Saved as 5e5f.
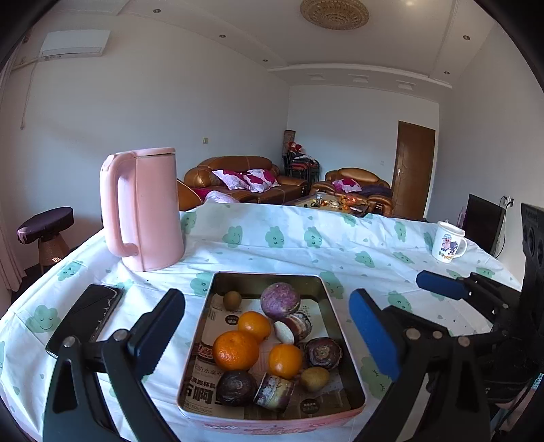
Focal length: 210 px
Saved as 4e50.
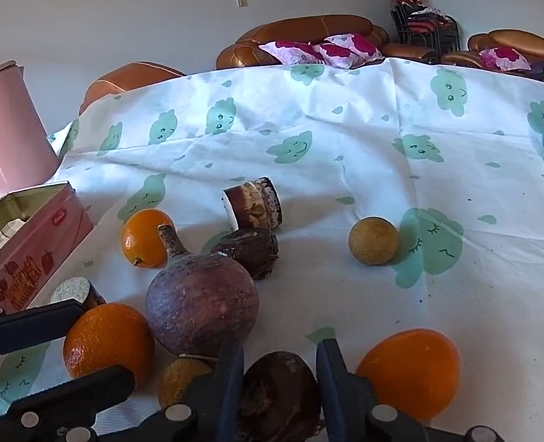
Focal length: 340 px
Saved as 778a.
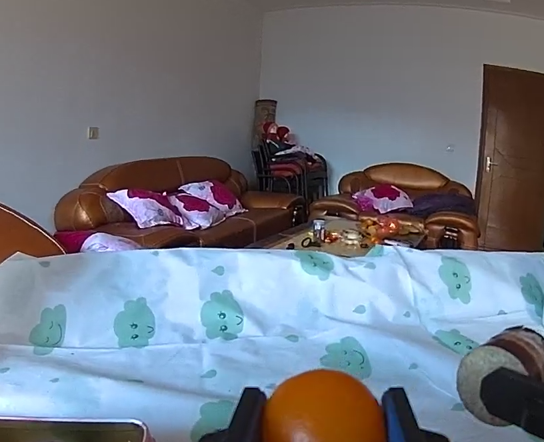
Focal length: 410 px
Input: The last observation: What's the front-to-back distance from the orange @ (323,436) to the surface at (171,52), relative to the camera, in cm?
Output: Around 334.3 centimetres
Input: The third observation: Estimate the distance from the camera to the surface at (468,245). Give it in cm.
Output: Around 310.5 centimetres
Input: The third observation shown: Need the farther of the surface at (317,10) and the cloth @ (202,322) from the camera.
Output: The surface at (317,10)
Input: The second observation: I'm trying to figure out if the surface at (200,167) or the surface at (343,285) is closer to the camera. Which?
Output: The surface at (343,285)
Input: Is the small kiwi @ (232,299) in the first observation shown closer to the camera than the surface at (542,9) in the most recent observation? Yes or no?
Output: Yes
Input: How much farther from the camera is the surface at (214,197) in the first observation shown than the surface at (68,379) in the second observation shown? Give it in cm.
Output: 134.8 centimetres
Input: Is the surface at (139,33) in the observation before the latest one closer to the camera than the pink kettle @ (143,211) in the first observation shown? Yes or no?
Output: No
